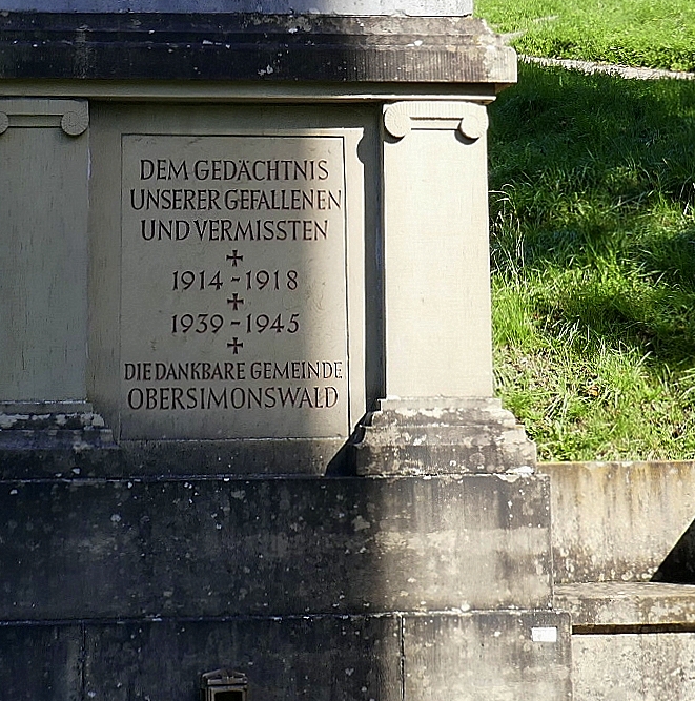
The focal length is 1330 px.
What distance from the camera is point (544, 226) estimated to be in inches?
335

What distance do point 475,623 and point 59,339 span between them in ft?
5.12

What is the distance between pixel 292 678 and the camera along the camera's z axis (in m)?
4.14

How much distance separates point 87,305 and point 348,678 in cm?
140

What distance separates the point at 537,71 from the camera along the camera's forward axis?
1227 cm

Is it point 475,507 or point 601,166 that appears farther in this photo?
point 601,166

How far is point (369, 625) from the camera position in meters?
4.19

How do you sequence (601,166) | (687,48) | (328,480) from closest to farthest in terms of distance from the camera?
(328,480)
(601,166)
(687,48)

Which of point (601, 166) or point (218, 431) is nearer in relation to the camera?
point (218, 431)

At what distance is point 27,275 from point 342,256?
1.04 meters

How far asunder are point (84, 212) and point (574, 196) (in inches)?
204

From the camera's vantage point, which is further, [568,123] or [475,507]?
[568,123]

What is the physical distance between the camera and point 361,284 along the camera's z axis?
446 cm

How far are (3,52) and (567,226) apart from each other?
5016 mm

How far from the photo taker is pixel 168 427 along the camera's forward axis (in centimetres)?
432

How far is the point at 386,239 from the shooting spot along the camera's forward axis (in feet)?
14.4

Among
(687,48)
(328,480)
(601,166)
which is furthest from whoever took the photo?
(687,48)

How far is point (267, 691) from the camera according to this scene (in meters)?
4.13

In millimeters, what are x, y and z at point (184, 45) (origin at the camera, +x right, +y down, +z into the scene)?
(-520, -979, 4181)

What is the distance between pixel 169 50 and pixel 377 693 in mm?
2096

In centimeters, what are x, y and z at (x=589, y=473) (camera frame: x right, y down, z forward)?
(86, 43, 497)

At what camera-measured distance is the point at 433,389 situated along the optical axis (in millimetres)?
4430

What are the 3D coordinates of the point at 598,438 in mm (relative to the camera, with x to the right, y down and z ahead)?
(1147, 396, 6371)
